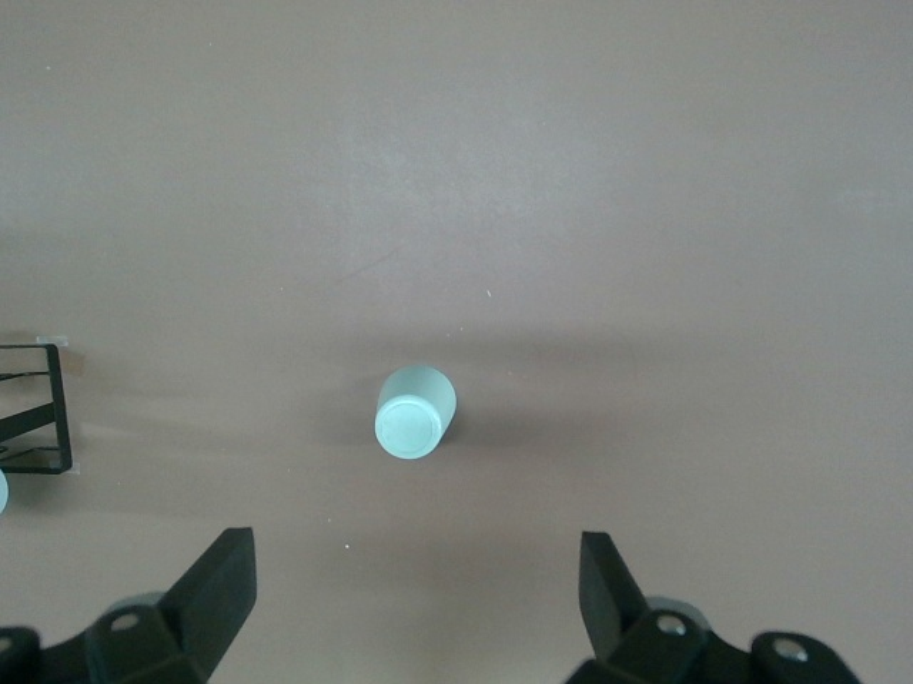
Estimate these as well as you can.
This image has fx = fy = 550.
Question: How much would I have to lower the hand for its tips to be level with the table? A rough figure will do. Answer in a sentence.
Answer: To bring its tips level with the table, the hand must descend 374 mm.

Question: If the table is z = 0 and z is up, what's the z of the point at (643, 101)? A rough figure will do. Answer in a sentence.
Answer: Relative to the table, the height of the point at (643, 101) is 0 mm.

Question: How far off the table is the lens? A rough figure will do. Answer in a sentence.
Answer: The camera is 525 mm above the table.

